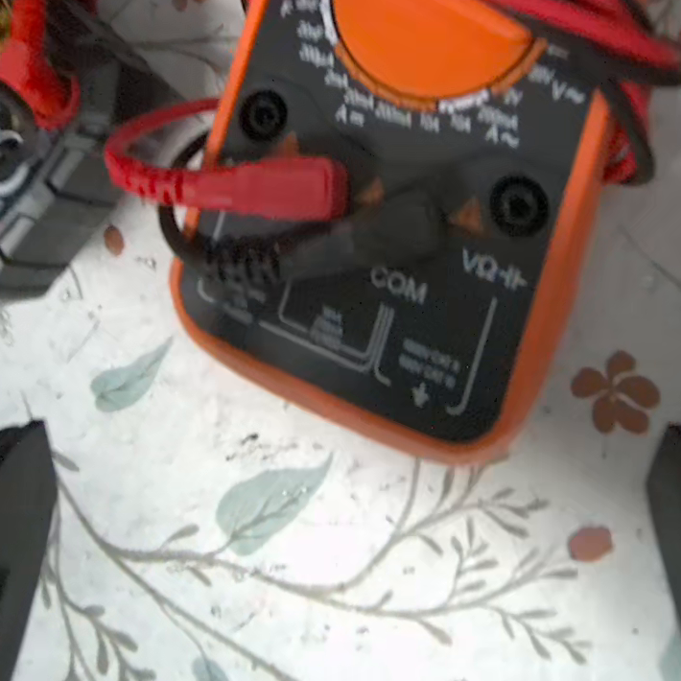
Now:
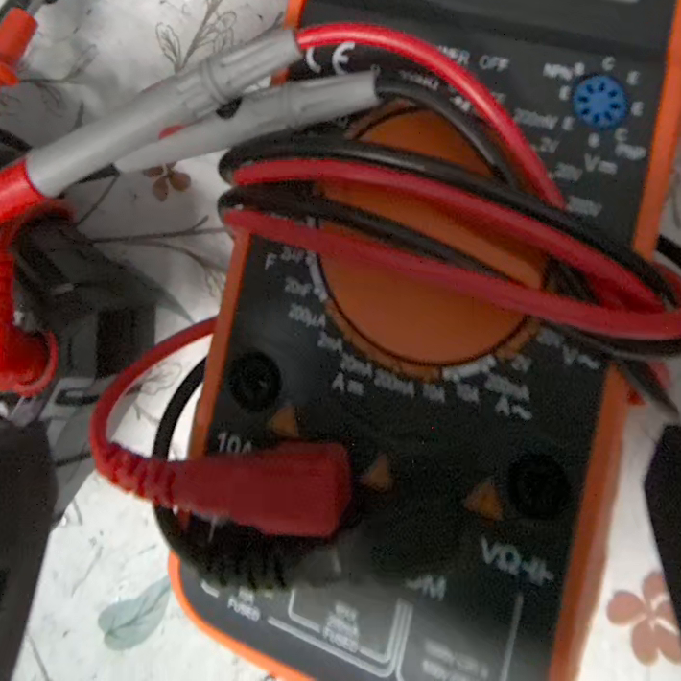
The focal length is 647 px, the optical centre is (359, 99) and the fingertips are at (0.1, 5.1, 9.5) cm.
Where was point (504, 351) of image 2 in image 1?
[497, 86]
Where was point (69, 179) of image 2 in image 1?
out of view
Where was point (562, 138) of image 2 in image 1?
out of view
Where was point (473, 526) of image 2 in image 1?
[456, 237]
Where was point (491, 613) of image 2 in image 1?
[466, 314]
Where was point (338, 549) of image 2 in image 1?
[331, 238]
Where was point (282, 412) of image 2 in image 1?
[286, 141]
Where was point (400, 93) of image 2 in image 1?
out of view
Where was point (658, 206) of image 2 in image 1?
out of view
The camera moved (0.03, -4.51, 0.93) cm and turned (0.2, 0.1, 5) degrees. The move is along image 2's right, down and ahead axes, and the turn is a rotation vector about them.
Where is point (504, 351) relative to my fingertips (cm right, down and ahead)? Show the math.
Match in image 1: (497, 86)
Lens distortion: small
Without the rotation = (497, 86) rotated by (-0.2, -0.1, -5) degrees = (494, 76)
Parallax in y = 76 − 351 = -275 px
Pixels from centre = 76 − 99 = -23 px
Depth = (focal length × move down − pixels from centre × move ahead) / parallax = (647 × (-4.51) − (-23) × 0.93) / (-275) = (-2917.97 − (-21.39)) / (-275) = -2896.58 / (-275) = 10.5 cm
Right of the camera ≈ 2.4 cm
Down from the camera ≈ 3.8 cm
Offset = (right, down, depth) − fingertips = (2.4, 3.8, 10.5) − (0.1, 5.1, 9.5) = (2.3, -1.3, 1.0) cm
Between the fingers? maybe
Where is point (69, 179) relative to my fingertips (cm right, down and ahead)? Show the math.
Match in image 1: out of view, so can't triangulate
Estimated depth ≈ 13.4 cm
Right of the camera = (x − centre x) × depth / focal length = (69 − 359) × 13.4 / 647 = -6.0 cm
Down from the camera = (y − centre y) × depth / focal length = (179 − 99) × 13.4 / 647 = 1.7 cm
Offset = (right, down, depth) − fingertips = (-6.0, 1.7, 13.4) − (0.1, 5.1, 9.5) = (-6.1, -3.4, 3.9) cm
Between the fingers? no
